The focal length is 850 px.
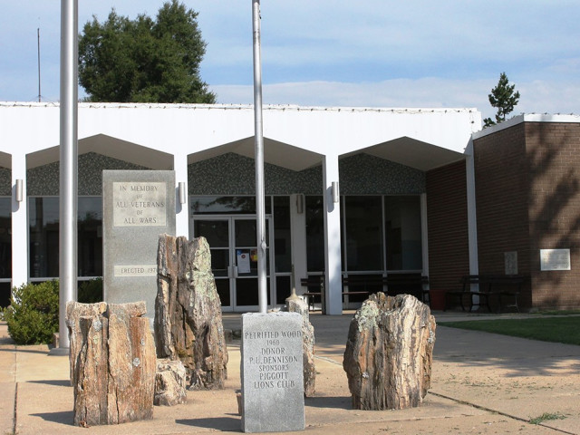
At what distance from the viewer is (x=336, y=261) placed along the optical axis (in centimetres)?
2113

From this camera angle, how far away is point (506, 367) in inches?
419

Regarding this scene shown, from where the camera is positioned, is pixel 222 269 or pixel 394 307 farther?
pixel 222 269

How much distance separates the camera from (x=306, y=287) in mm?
23811

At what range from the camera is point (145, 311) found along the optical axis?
26.1 feet

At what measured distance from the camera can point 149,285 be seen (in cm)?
1416

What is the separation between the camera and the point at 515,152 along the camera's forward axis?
66.1 feet

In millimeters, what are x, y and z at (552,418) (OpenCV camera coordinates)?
(2217, 1697, 7256)

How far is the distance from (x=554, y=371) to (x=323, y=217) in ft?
46.9

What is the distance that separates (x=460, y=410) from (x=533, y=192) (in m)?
12.7

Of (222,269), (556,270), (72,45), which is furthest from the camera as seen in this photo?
(222,269)

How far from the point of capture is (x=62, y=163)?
13244 millimetres

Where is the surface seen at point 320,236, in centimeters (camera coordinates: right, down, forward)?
(87, 53, 2429)

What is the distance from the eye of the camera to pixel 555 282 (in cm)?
1980

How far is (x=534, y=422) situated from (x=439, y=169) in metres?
17.2

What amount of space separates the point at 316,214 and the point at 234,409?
16.3 metres

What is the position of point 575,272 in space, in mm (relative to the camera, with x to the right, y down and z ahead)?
(6613, 1273, 19941)

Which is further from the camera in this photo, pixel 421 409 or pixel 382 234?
pixel 382 234

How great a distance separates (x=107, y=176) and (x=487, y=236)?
11.0m

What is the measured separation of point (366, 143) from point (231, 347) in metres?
9.12

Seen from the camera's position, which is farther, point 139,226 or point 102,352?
point 139,226

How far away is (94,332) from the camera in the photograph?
7.30 metres

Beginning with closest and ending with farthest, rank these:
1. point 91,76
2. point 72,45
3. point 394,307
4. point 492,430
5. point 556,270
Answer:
point 492,430
point 394,307
point 72,45
point 556,270
point 91,76
